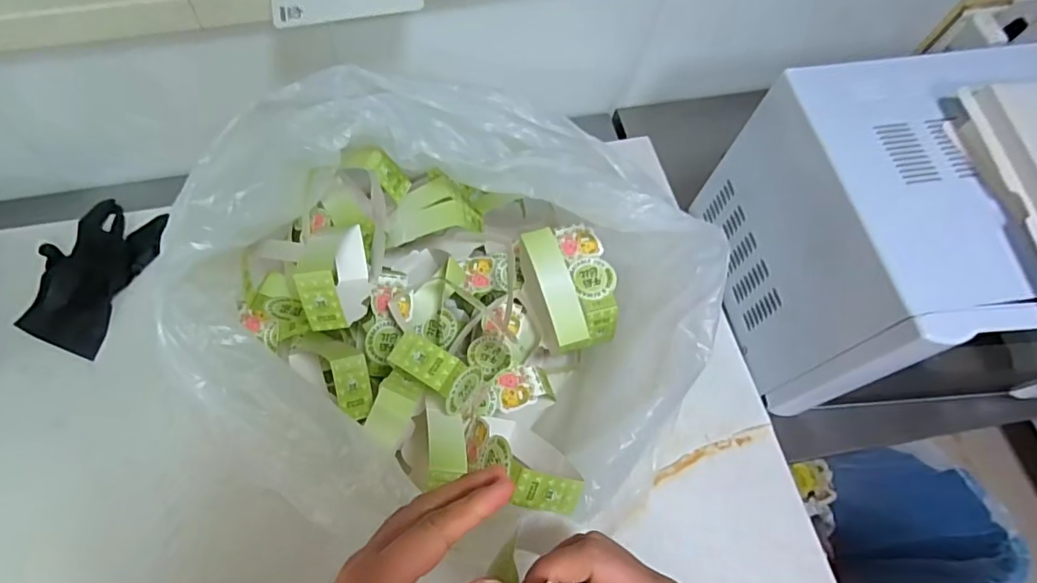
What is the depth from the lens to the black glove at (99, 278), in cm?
75.2
